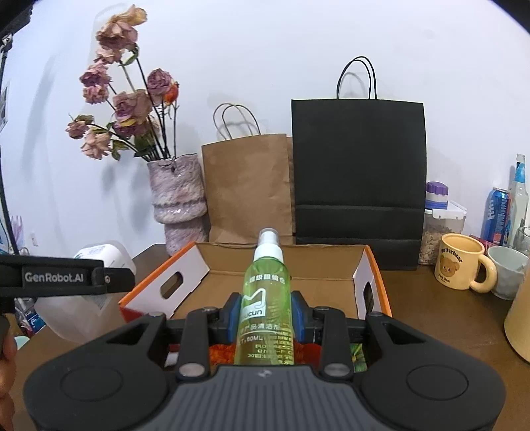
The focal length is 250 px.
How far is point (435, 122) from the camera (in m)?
0.421
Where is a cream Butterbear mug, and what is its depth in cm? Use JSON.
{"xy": [460, 256], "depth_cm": 33.0}
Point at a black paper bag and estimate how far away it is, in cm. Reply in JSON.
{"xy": [359, 153], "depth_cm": 40.0}
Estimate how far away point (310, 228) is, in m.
0.469
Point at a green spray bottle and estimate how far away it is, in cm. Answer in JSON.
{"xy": [264, 341], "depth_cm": 10.3}
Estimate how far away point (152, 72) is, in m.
0.353
